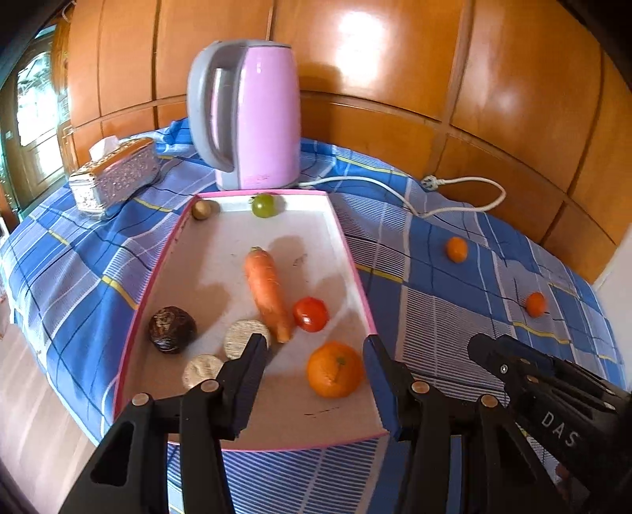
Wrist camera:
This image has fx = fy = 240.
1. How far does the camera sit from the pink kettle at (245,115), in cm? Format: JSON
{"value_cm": 25.3}
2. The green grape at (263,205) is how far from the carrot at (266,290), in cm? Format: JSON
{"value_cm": 14.3}
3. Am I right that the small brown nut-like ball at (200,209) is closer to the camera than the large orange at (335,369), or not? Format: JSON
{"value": false}
